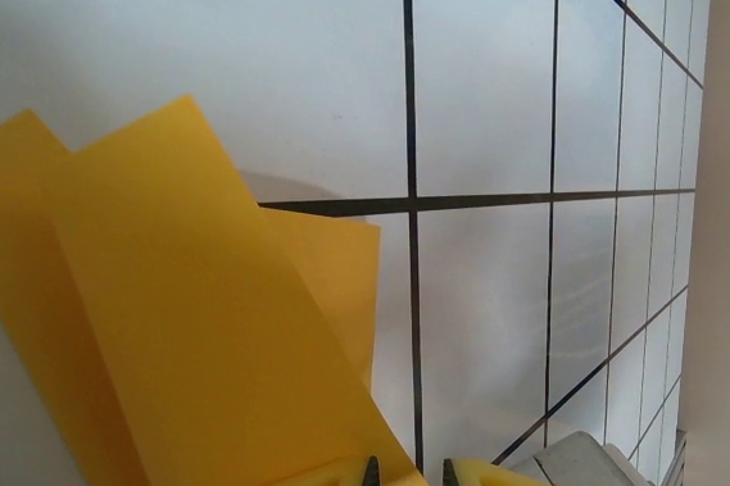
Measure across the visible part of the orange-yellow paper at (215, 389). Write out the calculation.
True span: about 3.5 cm
Endpoints: (134, 439), (326, 323)
Span in pixels = sqrt((326 - 134)^2 + (439 - 323)^2) = 224 px
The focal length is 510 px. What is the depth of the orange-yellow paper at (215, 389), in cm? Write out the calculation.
Distance from the camera = focal length * true span / span in pixels = 510 * 3.5 / 224 = 8.0 cm
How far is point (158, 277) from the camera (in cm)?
7.6
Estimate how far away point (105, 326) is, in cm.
7.4
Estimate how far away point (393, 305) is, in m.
0.136
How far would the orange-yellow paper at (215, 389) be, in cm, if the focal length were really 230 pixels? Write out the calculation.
Distance from the camera = focal length * true span / span in pixels = 230 * 3.5 / 224 = 3.6 cm
